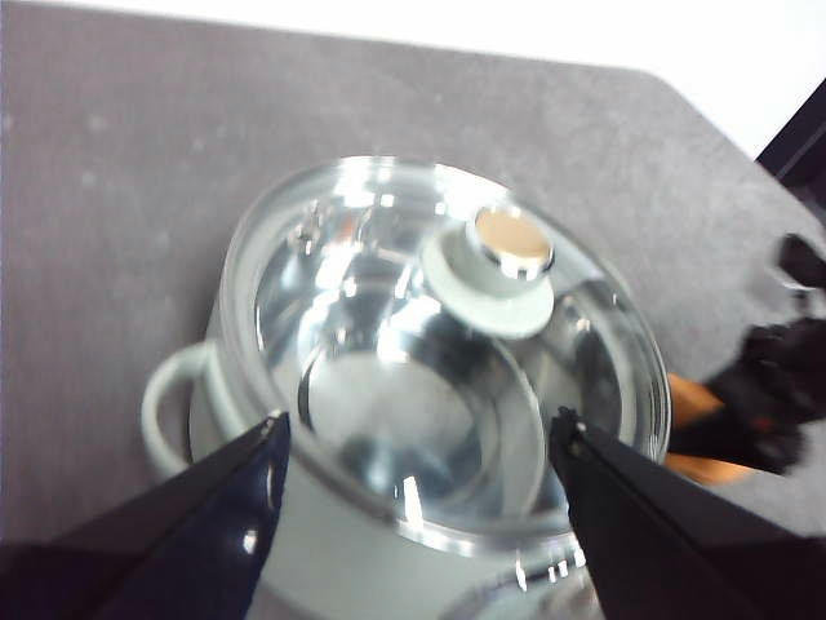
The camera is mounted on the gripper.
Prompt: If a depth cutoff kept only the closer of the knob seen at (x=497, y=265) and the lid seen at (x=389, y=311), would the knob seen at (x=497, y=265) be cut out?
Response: no

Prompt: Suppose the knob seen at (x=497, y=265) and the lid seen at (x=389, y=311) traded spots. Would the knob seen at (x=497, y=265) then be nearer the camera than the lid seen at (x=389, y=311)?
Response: no

